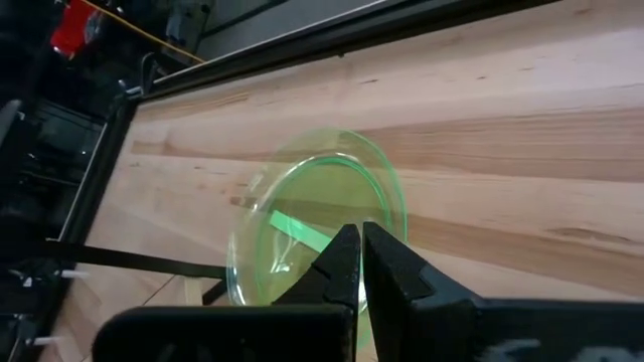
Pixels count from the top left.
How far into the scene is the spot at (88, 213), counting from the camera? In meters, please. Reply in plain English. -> Measured from the camera, the spot at (88, 213) is 0.568 m away.
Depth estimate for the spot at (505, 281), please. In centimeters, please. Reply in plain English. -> In camera coordinates, the spot at (505, 281) has a depth of 14.8 cm.
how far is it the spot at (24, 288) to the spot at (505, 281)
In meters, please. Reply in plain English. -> distance from the spot at (24, 288) to the spot at (505, 281) is roughly 0.686 m
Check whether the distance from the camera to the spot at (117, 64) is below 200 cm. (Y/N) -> N.
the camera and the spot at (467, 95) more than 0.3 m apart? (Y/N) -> N.
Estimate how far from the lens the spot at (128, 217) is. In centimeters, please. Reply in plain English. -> The distance between the lens and the spot at (128, 217) is 46.8 cm.
